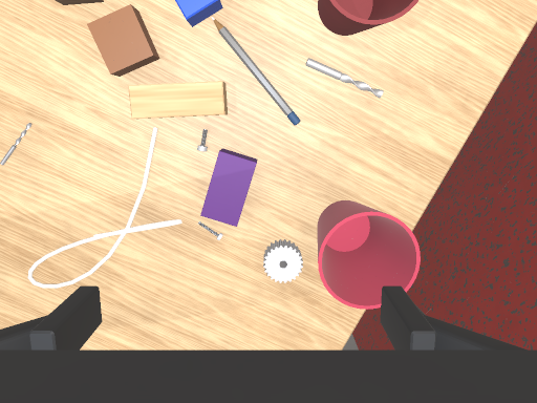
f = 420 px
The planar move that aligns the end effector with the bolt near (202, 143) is 5.7 centimeters to the left and 3.3 centimeters up.
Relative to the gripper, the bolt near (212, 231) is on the left.
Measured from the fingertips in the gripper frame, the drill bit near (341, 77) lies 7.7 centimeters to the right, 9.5 centimeters up and 28.9 centimeters forward.
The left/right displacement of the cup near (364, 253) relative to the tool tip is 10.4 centimeters to the right.
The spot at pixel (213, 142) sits 29.9 centimeters from the gripper's fingertips.
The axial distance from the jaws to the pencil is 28.6 centimeters.
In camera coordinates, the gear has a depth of 42.3 centimeters.
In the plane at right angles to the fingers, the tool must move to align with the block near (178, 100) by 7.3 centimeters to the left and 7.3 centimeters up.
